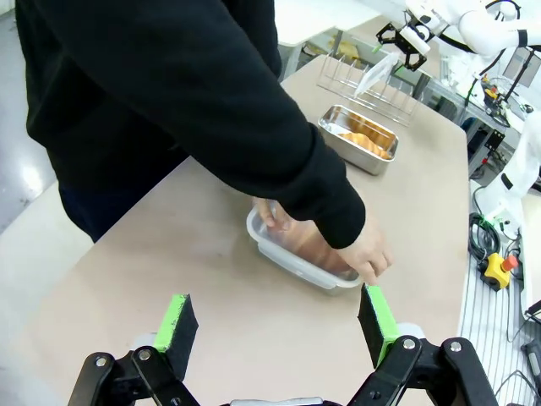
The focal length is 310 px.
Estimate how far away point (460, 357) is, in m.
0.09
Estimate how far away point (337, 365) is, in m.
0.38
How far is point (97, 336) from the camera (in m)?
0.34
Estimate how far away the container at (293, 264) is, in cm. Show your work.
True size ≈ 17.2 cm
Edges: (247, 224), (347, 289)
Apparent size = √((347 - 247)² + (289 - 224)²) = 119 px
Distance from the camera = focal length · true size / apparent size = 310 · 17.2 / 119 = 44.8 cm
